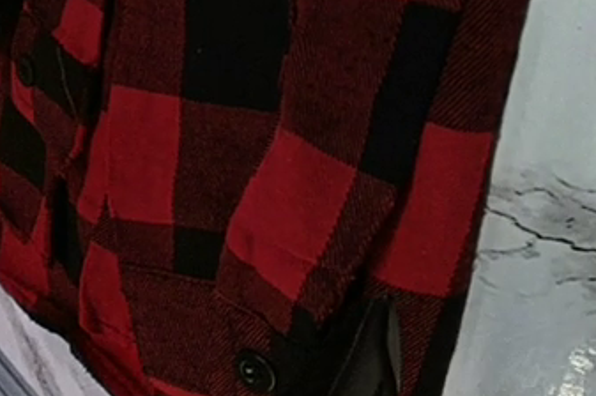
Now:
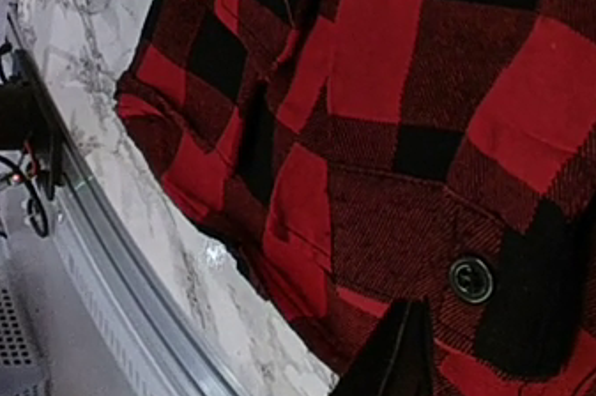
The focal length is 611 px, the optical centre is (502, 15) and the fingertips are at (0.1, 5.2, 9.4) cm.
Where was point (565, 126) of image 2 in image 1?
[305, 237]
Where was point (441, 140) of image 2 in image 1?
[210, 241]
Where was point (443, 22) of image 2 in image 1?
[201, 124]
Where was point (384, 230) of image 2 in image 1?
[176, 326]
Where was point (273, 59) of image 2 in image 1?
[66, 154]
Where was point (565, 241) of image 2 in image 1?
[319, 344]
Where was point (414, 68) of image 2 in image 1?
[181, 170]
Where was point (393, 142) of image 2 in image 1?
[170, 243]
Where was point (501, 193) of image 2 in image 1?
[261, 297]
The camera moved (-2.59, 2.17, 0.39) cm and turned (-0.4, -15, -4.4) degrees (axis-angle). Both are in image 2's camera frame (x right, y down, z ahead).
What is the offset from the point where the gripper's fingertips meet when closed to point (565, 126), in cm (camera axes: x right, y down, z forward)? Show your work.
Match in image 1: (305, 237)
Lens distortion: too large to triangulate
Depth by eye ≈ 12.3 cm
Right of the camera = (x − centre x) × depth / focal length = (565 − 502) × 12.3 / 611 = 1.3 cm
Down from the camera = (y − centre y) × depth / focal length = (126 − 15) × 12.3 / 611 = 2.2 cm
Offset = (right, down, depth) − fingertips = (1.3, 2.2, 12.3) − (0.1, 5.2, 9.4) = (1.2, -3.0, 2.9) cm
If I closed now, would that point be between the fingertips? no
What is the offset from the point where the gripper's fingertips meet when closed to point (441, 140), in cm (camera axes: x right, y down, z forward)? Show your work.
Match in image 1: (210, 241)
Lens distortion: too large to triangulate
Depth by eye ≈ 14.9 cm
Right of the camera = (x − centre x) × depth / focal length = (441 − 502) × 14.9 / 611 = -1.5 cm
Down from the camera = (y − centre y) × depth / focal length = (140 − 15) × 14.9 / 611 = 3.0 cm
Offset = (right, down, depth) − fingertips = (-1.5, 3.0, 14.9) − (0.1, 5.2, 9.4) = (-1.6, -2.2, 5.5) cm
If I closed now, would that point be between the fingertips? no
